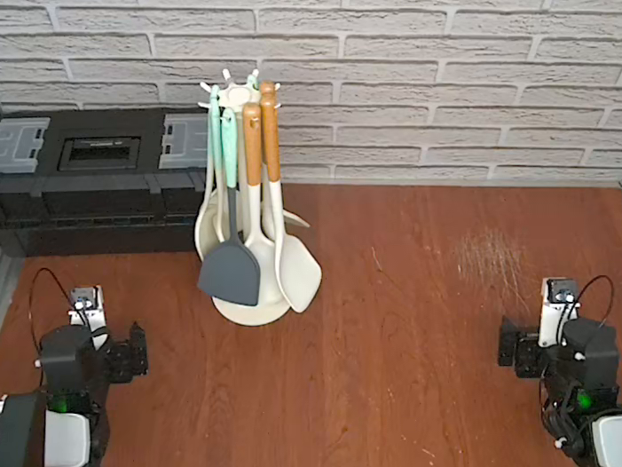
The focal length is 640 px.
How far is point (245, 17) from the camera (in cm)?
100.5
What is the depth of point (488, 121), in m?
1.161
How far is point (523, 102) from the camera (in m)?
1.134
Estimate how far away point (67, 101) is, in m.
1.130
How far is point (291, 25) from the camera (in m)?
1.021
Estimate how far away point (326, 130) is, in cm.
118.1
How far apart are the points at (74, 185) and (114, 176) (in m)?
0.063
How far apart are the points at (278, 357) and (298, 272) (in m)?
0.139
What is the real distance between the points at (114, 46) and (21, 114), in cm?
23.0
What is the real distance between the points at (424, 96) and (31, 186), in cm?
67.0
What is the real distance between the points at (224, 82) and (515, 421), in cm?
62.7
